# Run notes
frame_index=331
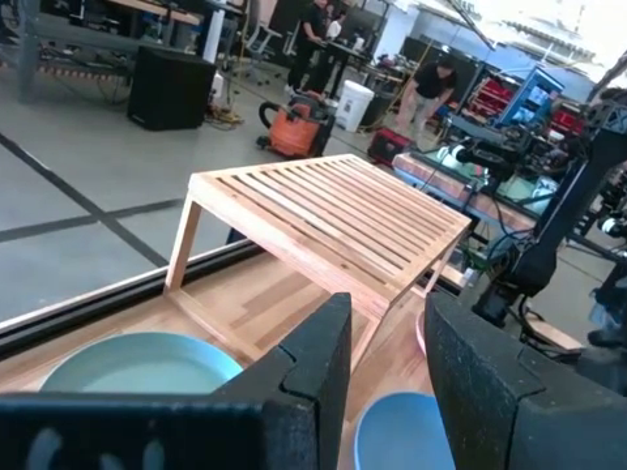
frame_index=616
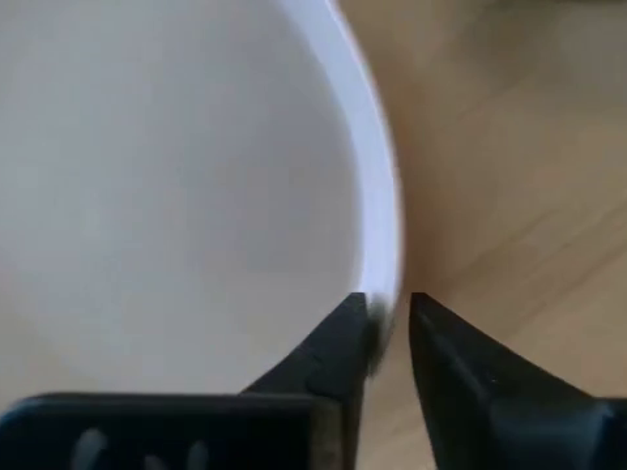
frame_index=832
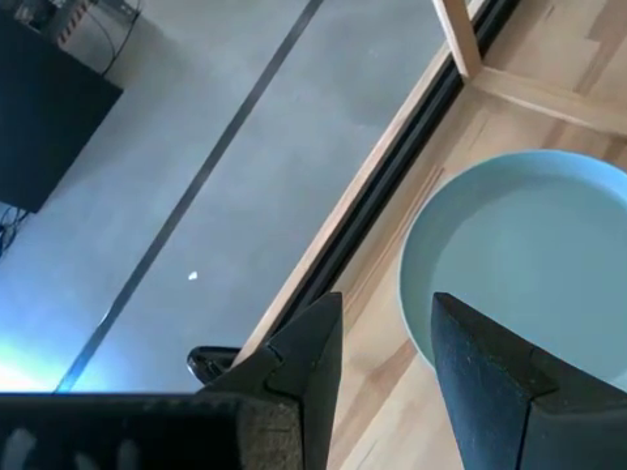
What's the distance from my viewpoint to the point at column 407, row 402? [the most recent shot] 0.31 m
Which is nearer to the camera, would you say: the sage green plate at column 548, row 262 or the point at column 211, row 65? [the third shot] The sage green plate at column 548, row 262
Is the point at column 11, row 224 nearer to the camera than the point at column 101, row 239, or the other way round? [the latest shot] The point at column 101, row 239
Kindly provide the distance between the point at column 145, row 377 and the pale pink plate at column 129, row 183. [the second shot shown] 0.06 m
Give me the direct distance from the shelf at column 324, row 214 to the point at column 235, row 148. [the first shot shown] 3.38 m
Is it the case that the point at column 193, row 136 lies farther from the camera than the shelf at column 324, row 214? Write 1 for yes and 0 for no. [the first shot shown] 1
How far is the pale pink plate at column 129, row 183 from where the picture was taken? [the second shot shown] 0.12 m
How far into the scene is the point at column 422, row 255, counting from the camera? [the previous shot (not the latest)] 0.11 m
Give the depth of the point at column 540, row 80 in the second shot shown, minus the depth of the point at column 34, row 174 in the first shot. -2.25 m
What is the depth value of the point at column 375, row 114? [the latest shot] 1.48 m
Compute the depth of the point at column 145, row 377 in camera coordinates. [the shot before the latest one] 0.14 m
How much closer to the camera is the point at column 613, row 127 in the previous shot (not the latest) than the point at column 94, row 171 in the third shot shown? 2.28 m
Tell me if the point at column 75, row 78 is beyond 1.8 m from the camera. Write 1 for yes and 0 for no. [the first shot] 1
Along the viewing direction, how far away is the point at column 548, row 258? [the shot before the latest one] 0.10 m
